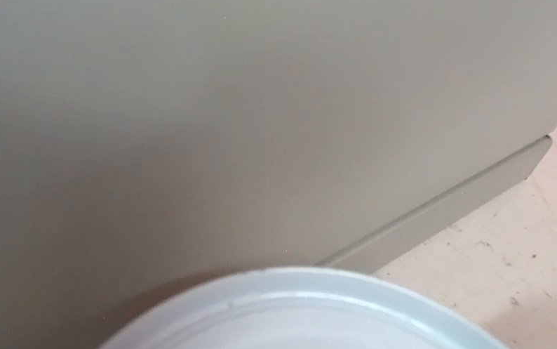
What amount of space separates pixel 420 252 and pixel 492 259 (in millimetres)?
27

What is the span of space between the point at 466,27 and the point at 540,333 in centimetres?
9.6

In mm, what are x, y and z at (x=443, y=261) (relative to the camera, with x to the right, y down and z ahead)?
(56, 28, 159)

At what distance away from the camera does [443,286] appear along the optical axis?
0.497 ft

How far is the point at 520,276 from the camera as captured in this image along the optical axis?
0.161 metres

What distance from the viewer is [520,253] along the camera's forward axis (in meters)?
0.169

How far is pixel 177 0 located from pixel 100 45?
0.011 m

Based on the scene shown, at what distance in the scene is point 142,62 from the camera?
0.064m

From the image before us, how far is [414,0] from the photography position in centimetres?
9.1

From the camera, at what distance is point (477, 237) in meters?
0.170

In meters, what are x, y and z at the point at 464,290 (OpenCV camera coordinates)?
(0.061, 0.036, 0.152)

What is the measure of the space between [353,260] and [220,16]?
83 mm

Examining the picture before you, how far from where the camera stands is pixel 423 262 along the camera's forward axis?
157mm

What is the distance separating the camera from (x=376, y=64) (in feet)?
0.309

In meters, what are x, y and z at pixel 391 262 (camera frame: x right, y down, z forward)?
(0.037, 0.028, 0.155)

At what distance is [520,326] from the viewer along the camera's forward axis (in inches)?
5.76
